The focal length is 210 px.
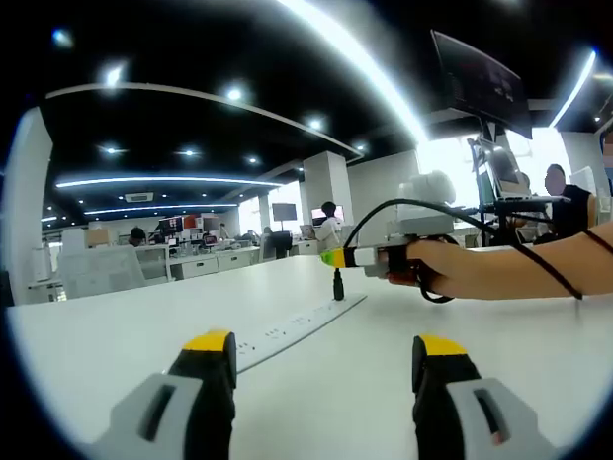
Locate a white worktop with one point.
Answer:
(116, 337)

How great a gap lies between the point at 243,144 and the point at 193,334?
14.274ft

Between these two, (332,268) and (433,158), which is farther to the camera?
(433,158)

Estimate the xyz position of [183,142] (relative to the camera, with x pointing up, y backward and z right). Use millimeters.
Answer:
(1676, -3275, -2396)

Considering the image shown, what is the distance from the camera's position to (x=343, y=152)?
479.4 cm

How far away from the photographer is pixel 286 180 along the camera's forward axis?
6.139 meters

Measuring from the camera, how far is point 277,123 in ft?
11.102

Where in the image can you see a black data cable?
[401,201]

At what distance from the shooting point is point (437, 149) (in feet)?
12.483

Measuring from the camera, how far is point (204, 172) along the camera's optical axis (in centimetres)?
477.2

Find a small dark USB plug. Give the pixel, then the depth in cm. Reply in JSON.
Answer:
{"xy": [338, 284], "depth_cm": 31.1}

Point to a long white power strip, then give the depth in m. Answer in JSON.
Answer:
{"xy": [295, 327], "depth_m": 0.241}

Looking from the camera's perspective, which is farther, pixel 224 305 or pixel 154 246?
pixel 154 246

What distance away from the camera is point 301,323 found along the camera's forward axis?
0.252m

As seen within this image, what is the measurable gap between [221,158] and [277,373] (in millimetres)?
4947

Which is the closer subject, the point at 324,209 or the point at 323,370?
the point at 323,370

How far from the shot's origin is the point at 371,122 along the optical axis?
3.448 meters

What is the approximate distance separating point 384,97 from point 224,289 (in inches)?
136.13

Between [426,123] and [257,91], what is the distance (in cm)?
309.5

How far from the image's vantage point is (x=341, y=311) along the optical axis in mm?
277

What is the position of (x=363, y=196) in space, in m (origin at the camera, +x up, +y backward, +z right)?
(0.912, -5.448, 1.524)
